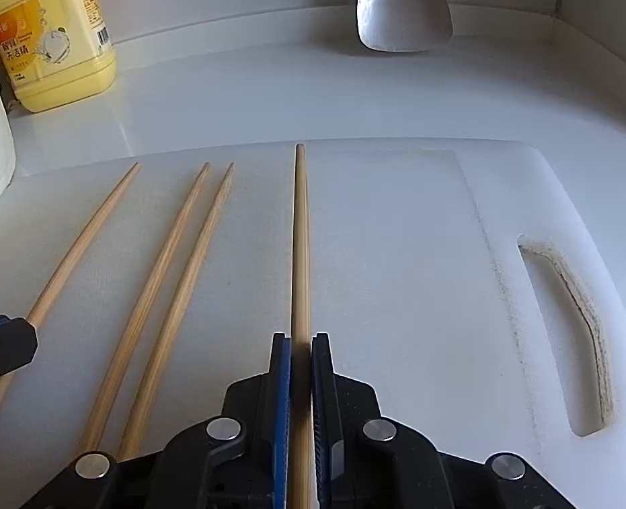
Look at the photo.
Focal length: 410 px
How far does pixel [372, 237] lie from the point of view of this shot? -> I'd estimate 18.9 centimetres.
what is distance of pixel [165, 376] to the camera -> 14.7 centimetres from the camera.
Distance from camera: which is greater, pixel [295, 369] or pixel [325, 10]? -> Pixel [325, 10] is the farther one.
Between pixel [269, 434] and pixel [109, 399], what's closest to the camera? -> pixel [269, 434]
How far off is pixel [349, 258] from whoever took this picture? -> Approximately 18.1 centimetres.
